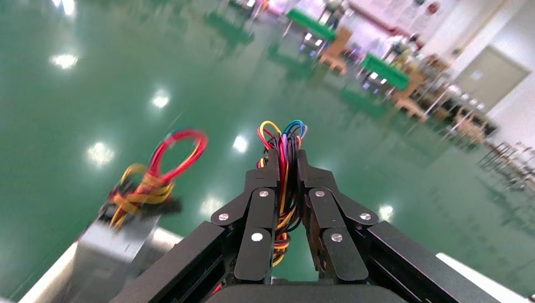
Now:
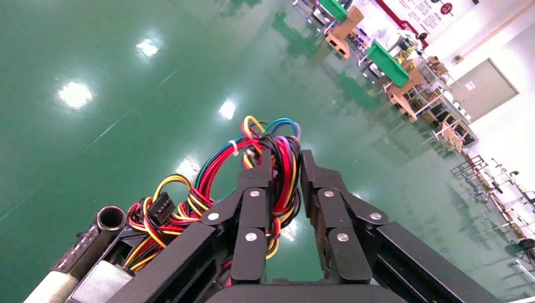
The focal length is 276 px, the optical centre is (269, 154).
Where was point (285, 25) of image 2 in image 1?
[280, 55]
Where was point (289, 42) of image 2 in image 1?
[287, 70]
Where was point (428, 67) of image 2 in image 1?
[428, 66]
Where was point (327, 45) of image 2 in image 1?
[322, 66]
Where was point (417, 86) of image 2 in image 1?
[422, 86]
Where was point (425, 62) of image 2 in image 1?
[424, 62]
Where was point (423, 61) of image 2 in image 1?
[422, 61]
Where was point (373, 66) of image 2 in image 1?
[373, 76]
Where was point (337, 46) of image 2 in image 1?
[333, 64]
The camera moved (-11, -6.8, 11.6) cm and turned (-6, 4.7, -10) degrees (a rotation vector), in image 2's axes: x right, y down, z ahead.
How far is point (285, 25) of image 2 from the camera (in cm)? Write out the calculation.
In image 1: (280, 55)
Lens distortion: small
Corrected for the turn = (280, 55) rotated by (6, -4.7, 10) degrees = (278, 23)
Shift in x = 278 - 285 = -7 px, too small to triangulate
Depth ≈ 391.9 cm
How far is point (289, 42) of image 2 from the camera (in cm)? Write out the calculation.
In image 1: (287, 70)
Lens distortion: small
Corrected for the turn = (287, 70) rotated by (6, -4.7, 10) degrees = (282, 40)
Shift in x = 282 - 289 = -7 px, too small to triangulate
Depth ≈ 363.7 cm
